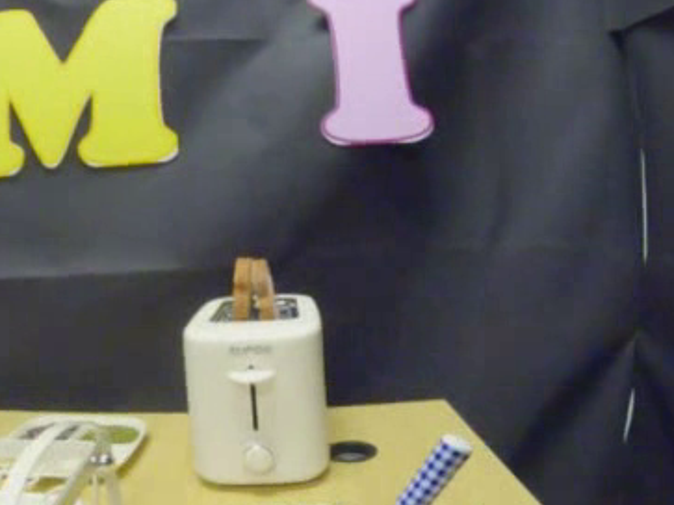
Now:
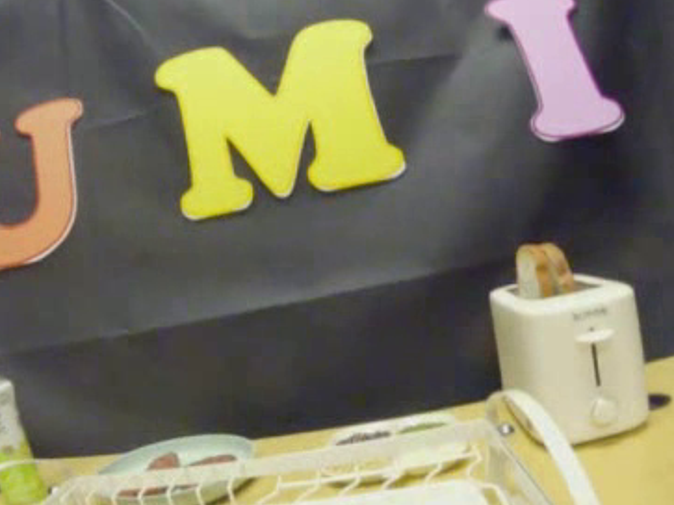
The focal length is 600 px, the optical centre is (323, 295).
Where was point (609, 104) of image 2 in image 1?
[419, 114]
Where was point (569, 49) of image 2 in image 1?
[389, 48]
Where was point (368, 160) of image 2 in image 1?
[140, 141]
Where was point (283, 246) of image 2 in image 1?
[43, 218]
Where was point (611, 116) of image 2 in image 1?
[417, 126]
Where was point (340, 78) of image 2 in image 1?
[133, 53]
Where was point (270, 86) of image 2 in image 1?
[62, 53]
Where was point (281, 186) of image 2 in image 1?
[51, 156]
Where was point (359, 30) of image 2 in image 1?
[165, 5]
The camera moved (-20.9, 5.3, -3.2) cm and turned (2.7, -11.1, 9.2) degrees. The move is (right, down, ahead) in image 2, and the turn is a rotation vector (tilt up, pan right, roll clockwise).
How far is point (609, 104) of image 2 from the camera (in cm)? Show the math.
In image 1: (419, 114)
Lens distortion: too large to triangulate
Estimated depth ≈ 84.6 cm
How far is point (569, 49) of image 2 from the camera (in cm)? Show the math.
In image 1: (389, 48)
Lens distortion: too large to triangulate
Estimated depth ≈ 84.5 cm
